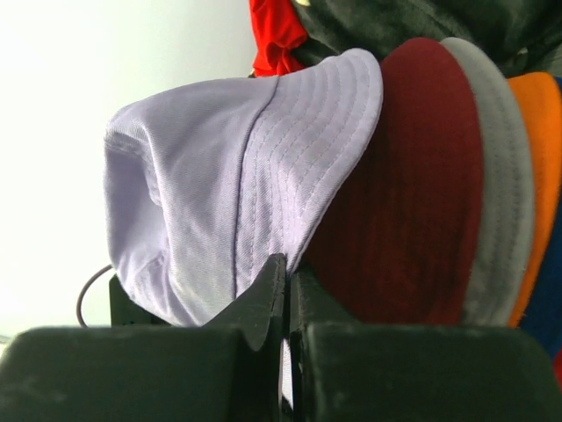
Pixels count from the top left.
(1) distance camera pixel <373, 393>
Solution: 1.2in.
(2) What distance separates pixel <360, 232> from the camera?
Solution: Maybe 6.1in.
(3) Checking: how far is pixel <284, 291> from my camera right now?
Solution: Roughly 4.2in.
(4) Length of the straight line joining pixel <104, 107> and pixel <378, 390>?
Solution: Straight line: 37.2in.
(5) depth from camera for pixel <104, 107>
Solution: 33.6in from the camera.
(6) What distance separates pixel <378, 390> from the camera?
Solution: 1.2in.
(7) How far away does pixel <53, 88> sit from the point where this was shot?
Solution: It's roughly 33.1in from the lens.
